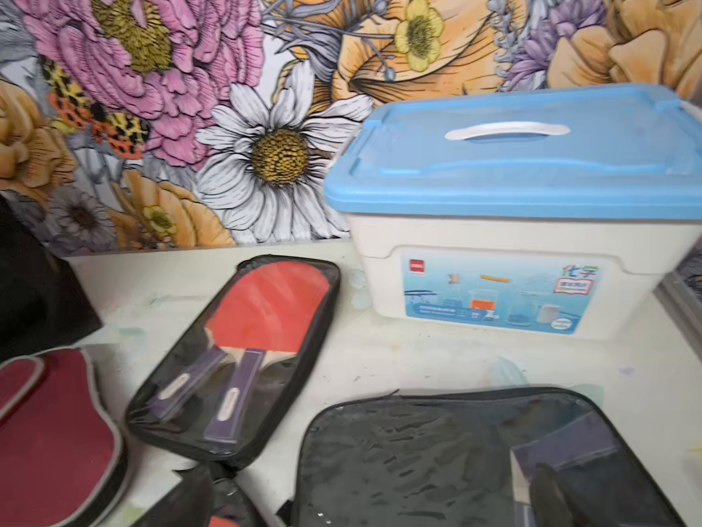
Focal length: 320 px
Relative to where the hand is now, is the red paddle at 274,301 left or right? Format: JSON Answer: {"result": "left"}
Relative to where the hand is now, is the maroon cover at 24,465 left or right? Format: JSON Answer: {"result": "left"}
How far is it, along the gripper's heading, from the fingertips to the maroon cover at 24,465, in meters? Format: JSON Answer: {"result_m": 0.140}
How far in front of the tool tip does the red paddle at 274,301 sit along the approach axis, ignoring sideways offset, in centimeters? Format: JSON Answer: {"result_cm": 32.2}
